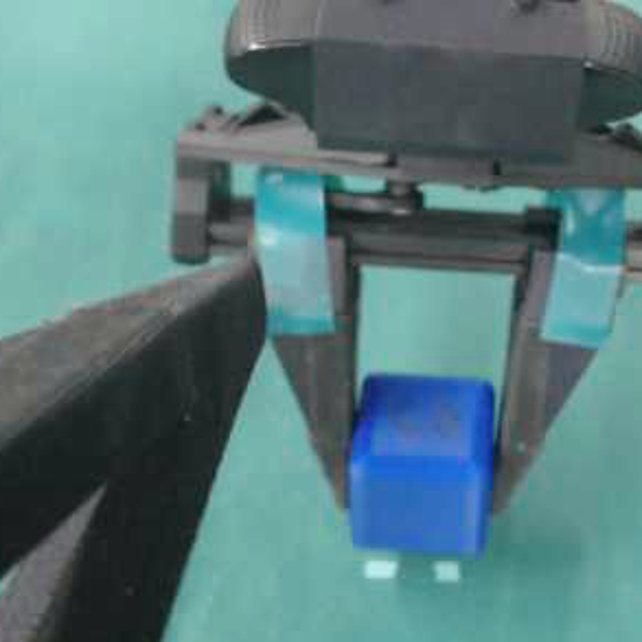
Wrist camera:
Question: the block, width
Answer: Just about 1.4 inches.

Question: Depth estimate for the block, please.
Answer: 14.0 inches from the camera.

